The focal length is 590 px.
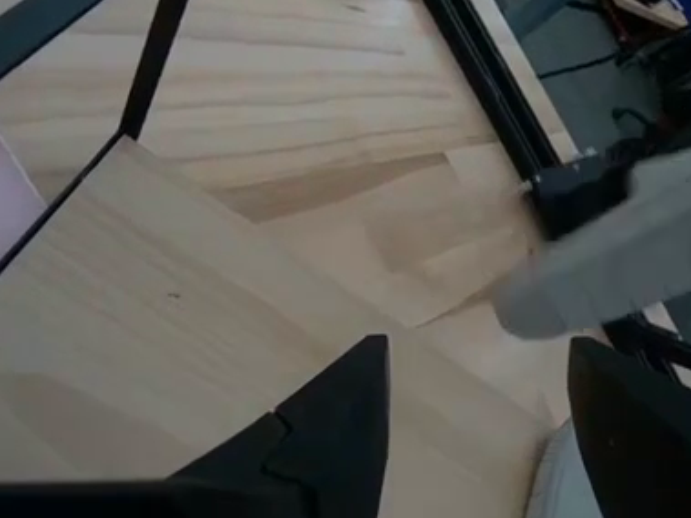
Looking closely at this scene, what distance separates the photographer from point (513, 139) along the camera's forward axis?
66.2 centimetres

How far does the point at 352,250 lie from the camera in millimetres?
450

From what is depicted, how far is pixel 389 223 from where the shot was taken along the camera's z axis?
0.488m

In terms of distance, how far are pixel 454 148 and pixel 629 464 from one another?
54.7 centimetres

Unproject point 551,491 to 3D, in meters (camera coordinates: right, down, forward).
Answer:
(0.135, 0.153, 0.371)

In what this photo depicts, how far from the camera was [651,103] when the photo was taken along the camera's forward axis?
3988 millimetres

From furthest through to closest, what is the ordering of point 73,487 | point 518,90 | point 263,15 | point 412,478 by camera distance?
point 518,90 → point 263,15 → point 412,478 → point 73,487

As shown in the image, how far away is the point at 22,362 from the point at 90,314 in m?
0.033

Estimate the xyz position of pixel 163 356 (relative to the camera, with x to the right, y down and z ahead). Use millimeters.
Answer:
(-82, 45, 284)

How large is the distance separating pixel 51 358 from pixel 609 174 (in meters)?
0.554

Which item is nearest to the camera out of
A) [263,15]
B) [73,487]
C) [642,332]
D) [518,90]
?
[73,487]

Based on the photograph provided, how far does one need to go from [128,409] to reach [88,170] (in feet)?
0.389

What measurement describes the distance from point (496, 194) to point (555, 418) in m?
0.237

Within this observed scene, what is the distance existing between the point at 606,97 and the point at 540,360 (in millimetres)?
3431

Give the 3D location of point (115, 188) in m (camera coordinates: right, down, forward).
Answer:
(-0.111, -0.034, 0.307)

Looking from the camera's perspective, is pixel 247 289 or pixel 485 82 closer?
pixel 247 289

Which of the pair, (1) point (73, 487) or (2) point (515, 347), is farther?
(2) point (515, 347)

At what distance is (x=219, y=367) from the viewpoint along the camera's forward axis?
29.8 cm

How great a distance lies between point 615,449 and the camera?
0.264ft

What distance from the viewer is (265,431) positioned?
7.1 cm

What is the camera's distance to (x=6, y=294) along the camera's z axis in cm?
25.8

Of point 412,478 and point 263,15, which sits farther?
point 263,15

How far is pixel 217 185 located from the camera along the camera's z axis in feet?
1.318
